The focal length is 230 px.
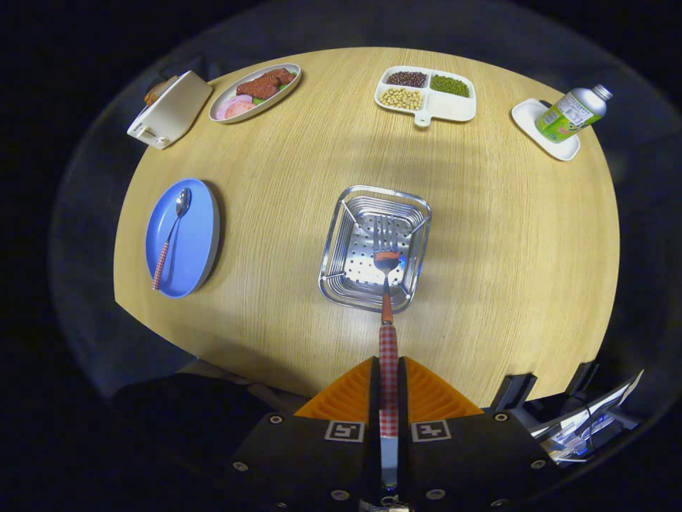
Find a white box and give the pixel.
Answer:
(168, 111)

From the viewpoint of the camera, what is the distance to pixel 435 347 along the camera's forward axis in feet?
0.828

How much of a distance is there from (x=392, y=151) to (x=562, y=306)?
0.346m

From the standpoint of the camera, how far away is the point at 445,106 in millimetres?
243

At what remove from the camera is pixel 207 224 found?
12.20 inches

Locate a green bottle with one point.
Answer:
[572, 114]

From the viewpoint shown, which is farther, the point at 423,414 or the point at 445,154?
the point at 445,154

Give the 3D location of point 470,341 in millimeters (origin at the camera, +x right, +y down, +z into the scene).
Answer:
(159, 126, 242)

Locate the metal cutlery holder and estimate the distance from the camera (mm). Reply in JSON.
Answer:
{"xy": [337, 245], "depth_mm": 272}

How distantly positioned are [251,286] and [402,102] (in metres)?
0.362

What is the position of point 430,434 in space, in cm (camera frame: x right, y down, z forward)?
(2.5, 6.8, 5.1)

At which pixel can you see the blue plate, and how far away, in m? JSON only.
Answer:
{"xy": [195, 238], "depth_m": 0.316}

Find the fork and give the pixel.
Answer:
[386, 284]

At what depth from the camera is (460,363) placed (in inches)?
9.59

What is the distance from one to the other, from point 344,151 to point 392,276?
196mm

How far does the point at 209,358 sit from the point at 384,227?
37.9 cm

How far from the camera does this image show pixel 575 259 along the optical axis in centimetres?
20.3

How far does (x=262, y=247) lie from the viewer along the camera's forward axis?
0.981ft

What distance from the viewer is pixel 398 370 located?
0.115 metres

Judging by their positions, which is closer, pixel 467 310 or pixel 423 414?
pixel 423 414

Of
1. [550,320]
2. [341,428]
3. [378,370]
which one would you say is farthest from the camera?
[550,320]

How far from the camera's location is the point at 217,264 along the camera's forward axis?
12.44 inches
